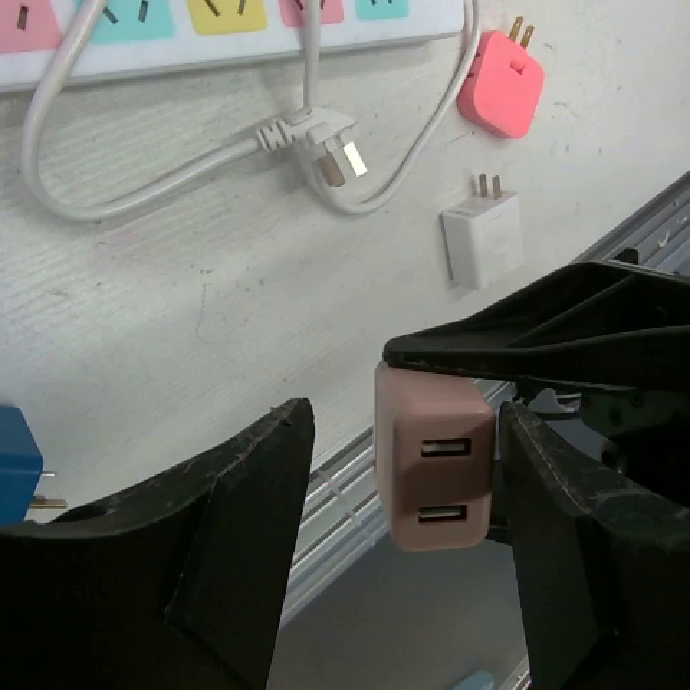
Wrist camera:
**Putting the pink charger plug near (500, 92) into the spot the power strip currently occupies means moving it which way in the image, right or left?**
left

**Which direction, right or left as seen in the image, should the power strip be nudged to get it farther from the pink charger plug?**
left

